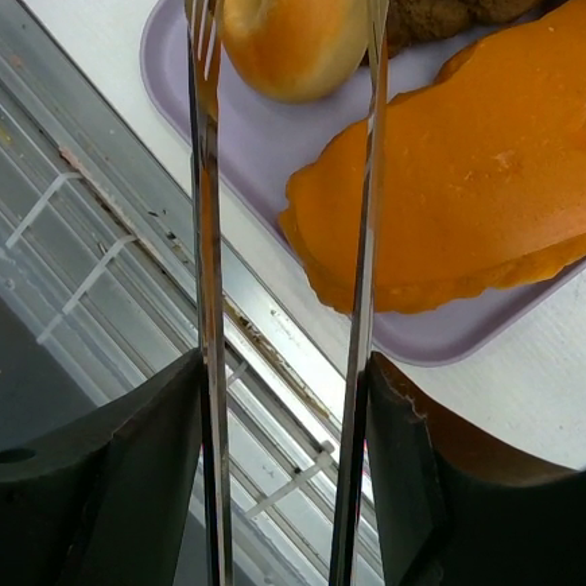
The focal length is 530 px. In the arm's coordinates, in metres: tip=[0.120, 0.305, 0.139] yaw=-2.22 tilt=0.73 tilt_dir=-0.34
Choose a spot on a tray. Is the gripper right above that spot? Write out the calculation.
Tray: at (270, 139)
Spot straight below the gripper: (344, 307)
Offset right in the picture ~ -0.045 m
Offset up in the picture ~ 0.075 m
Picture right, in the arm's axes = (cos(yaw), sin(yaw)) = (cos(-2.22), sin(-2.22)) = (-0.605, -0.797)
Picture up, in the arm's axes = (-sin(yaw), cos(yaw)) = (0.797, -0.605)
Move = offset right * picture right + offset up * picture up = -0.045 * (-0.605, -0.797) + 0.075 * (0.797, -0.605) = (0.087, -0.010) m
Target = tip + move = (0.120, 0.305) + (0.087, -0.010) = (0.207, 0.295) m
Length of the move = sqrt(0.087**2 + (-0.010)**2) = 0.088 m
Lined up (within 0.02 m)? 0.088 >= 0.02, so no
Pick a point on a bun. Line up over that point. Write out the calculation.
Bun: at (294, 28)
Spot straight below the gripper: (344, 307)
Offset right in the picture ~ -0.015 m
Offset up in the picture ~ 0.106 m
Picture right, in the arm's axes = (cos(yaw), sin(yaw)) = (cos(-2.22), sin(-2.22)) = (-0.605, -0.797)
Picture up, in the arm's axes = (-sin(yaw), cos(yaw)) = (0.797, -0.605)
Move = offset right * picture right + offset up * picture up = -0.015 * (-0.605, -0.797) + 0.106 * (0.797, -0.605) = (0.094, -0.052) m
Target = tip + move = (0.120, 0.305) + (0.094, -0.052) = (0.214, 0.253) m
Length of the move = sqrt(0.094**2 + (-0.052)**2) = 0.107 m
Already lined up (within 0.02 m)? 0.107 >= 0.02, so no
